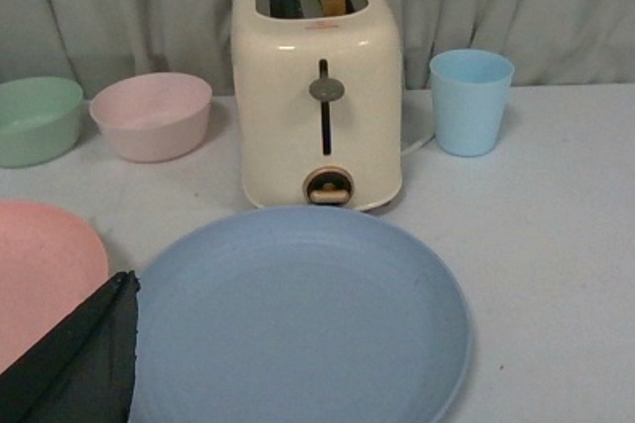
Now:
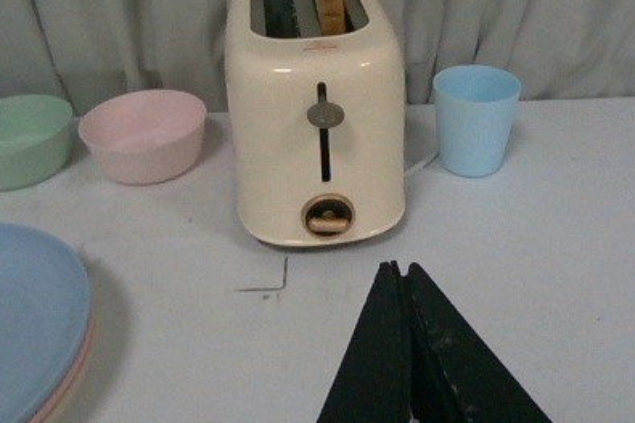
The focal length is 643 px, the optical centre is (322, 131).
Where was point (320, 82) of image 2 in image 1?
[322, 59]
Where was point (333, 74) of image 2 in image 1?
[334, 52]
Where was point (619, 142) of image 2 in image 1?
[609, 125]
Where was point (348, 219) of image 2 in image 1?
[347, 191]
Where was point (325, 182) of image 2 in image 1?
[326, 155]
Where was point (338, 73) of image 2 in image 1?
[339, 51]
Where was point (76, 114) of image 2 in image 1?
[86, 96]
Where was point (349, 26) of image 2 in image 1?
[350, 8]
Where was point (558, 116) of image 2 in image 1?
[551, 101]
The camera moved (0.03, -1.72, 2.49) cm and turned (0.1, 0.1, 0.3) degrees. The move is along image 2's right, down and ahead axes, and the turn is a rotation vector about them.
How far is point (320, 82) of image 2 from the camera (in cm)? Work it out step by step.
In image 1: (322, 59)
Lens distortion: small
With the camera's turn undone = (322, 59) rotated by (-0.1, -0.1, -0.3) degrees = (321, 60)
Shift in y = 60 - 82 = -22 px
Pixels from centre = 60 - 131 = -71 px
Depth = (focal length × move down - pixels from centre × move ahead) / shift = (643 × (-1.72) - (-71) × 2.49) / (-22) = (-1105.96 - (-176.79)) / (-22) = -929.17 / (-22) = 42.2 cm
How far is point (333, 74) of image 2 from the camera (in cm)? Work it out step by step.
In image 1: (334, 52)
Lens distortion: small
With the camera's turn undone = (334, 52) rotated by (-0.1, -0.1, -0.3) degrees = (332, 53)
Shift in y = 53 - 74 = -21 px
Pixels from centre = 53 - 131 = -78 px
Depth = (focal length × move down - pixels from centre × move ahead) / shift = (643 × (-1.72) - (-78) × 2.49) / (-21) = (-1105.96 - (-194.22)) / (-21) = -911.74 / (-21) = 43.4 cm
